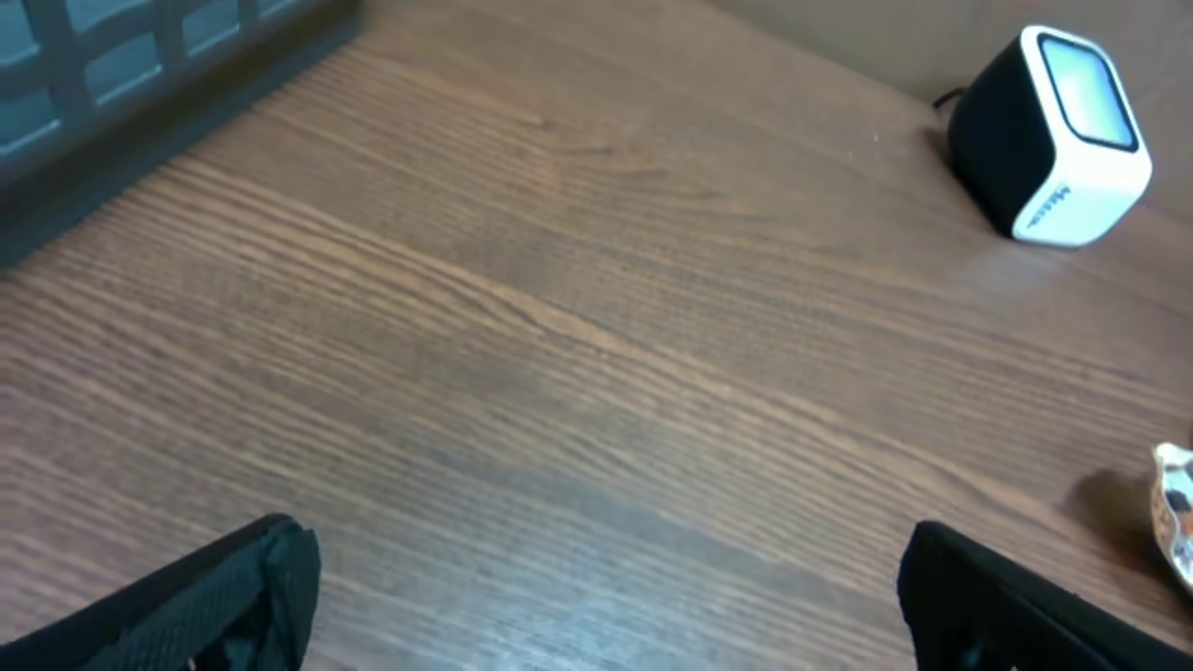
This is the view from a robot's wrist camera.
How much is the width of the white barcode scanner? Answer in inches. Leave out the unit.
5.2
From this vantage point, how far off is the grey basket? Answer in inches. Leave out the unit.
7.0
